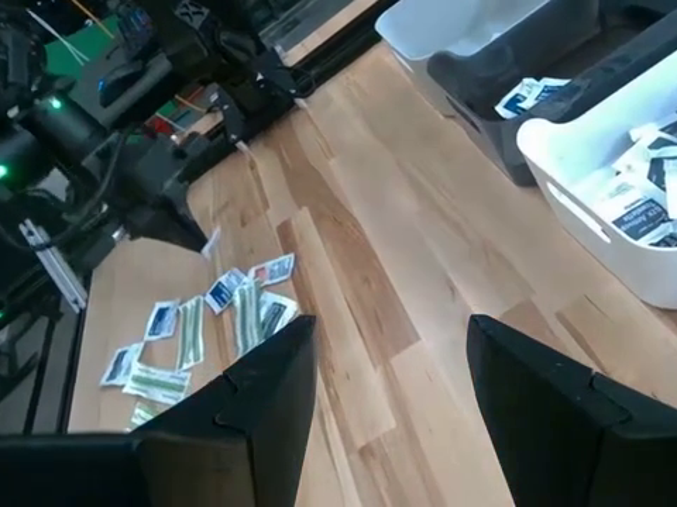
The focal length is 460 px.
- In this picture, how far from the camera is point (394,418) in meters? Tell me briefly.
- Estimated at 0.321 m.
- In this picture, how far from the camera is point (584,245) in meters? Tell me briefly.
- Estimated at 0.312 m.
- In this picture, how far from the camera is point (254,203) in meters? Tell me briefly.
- Estimated at 0.577 m.
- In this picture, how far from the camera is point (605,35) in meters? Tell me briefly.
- Estimated at 0.414 m.
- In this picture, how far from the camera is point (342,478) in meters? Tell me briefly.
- Estimated at 0.317 m.
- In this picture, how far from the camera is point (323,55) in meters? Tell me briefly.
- Estimated at 0.675 m.
